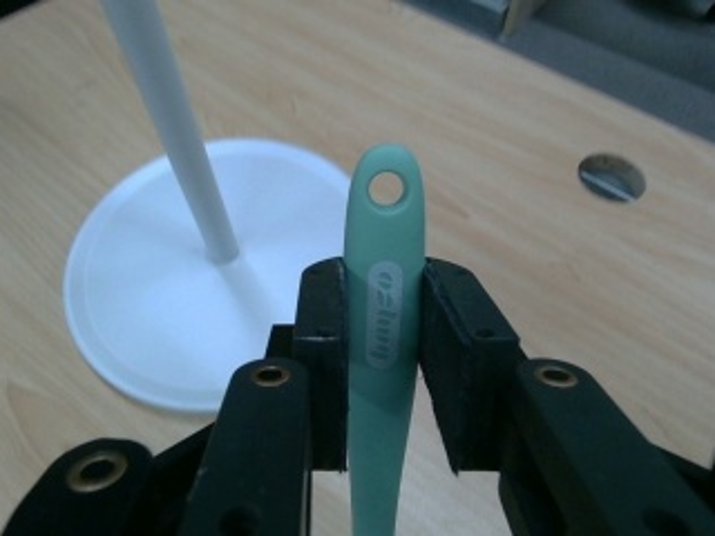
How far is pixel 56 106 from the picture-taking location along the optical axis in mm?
405

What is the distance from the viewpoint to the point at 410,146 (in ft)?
1.267

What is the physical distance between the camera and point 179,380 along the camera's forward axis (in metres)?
0.272

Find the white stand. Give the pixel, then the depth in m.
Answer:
(193,302), 0.299 m

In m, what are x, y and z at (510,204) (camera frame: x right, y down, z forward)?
(0.111, -0.046, 0.356)

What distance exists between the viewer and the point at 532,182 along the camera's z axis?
1.207ft

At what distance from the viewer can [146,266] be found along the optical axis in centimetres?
31.1

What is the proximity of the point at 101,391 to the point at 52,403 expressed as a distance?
0.091 ft

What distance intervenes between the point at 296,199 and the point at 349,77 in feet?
0.508

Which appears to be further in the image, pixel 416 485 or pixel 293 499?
pixel 416 485

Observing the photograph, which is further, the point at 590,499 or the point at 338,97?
the point at 338,97

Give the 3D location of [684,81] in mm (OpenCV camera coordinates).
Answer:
(946, -541, 1428)

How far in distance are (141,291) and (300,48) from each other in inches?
11.00

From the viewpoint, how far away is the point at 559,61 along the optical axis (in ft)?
4.823

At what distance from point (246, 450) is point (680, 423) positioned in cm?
30.0

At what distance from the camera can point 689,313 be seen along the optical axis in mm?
312

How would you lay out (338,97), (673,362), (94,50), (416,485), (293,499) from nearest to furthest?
(293,499), (416,485), (673,362), (338,97), (94,50)

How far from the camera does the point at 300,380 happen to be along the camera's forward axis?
0.069 meters
